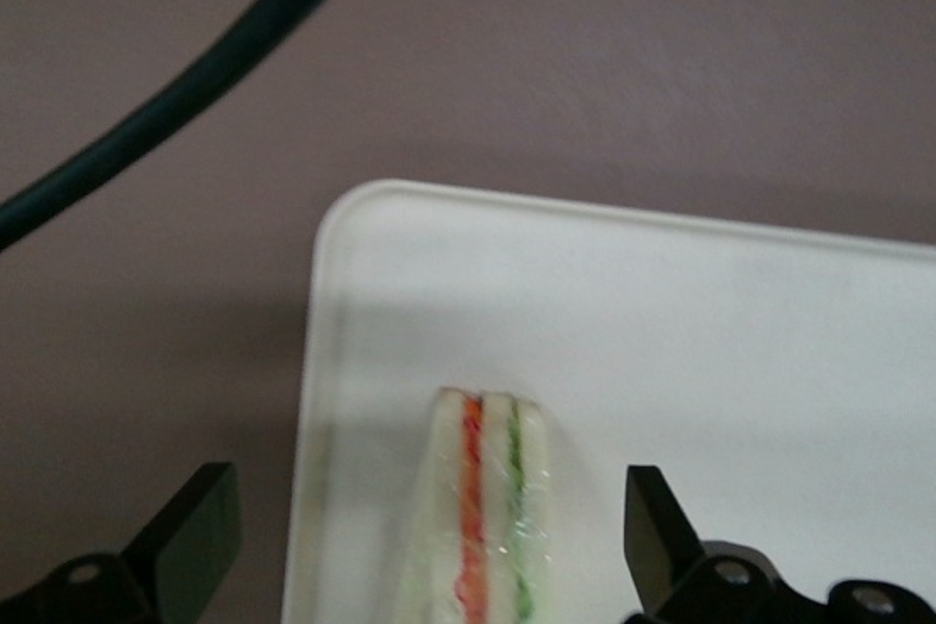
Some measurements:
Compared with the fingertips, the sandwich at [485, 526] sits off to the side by 12 millimeters right.
